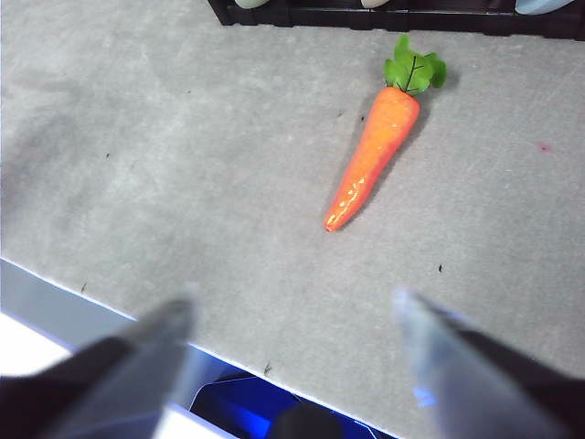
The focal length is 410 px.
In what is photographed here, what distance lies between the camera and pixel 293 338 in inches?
13.58

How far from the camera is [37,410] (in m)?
0.061

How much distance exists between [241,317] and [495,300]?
20.8cm

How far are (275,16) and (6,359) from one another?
1.541 ft

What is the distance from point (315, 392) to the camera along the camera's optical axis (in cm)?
32.4

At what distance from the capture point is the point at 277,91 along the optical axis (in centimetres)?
44.8

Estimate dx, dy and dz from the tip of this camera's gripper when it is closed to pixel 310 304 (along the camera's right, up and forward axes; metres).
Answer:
(0.009, -0.048, 0.218)

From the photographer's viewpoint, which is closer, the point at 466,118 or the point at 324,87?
the point at 466,118

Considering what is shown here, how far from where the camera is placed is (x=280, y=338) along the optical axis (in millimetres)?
348

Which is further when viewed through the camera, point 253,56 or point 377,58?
point 253,56

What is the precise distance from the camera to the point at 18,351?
0.425 meters

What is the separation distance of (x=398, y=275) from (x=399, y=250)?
0.022m

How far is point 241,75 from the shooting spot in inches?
18.53

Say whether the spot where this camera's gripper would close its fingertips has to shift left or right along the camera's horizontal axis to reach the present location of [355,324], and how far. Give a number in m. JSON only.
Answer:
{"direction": "right", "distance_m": 0.045}

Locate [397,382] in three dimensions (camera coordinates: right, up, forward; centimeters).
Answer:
(7.3, -12.4, 31.1)

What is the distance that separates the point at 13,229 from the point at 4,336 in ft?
0.404

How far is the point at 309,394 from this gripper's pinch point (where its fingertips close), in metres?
0.223

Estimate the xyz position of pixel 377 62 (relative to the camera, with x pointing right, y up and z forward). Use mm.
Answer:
(79, 160, 424)

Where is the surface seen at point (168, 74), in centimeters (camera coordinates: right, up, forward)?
(-16.1, 17.6, 50.7)

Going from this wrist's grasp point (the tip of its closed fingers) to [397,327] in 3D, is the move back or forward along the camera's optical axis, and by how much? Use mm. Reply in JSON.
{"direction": "forward", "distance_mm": 191}

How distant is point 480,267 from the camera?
323 mm

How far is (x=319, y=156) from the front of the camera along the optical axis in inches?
15.83

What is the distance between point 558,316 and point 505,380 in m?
0.262

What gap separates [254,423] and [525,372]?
37.54 inches

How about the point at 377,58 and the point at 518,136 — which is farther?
the point at 377,58

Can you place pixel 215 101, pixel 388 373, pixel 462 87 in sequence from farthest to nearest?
pixel 215 101 > pixel 462 87 > pixel 388 373

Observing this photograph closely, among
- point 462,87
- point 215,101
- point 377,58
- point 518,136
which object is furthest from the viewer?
point 215,101
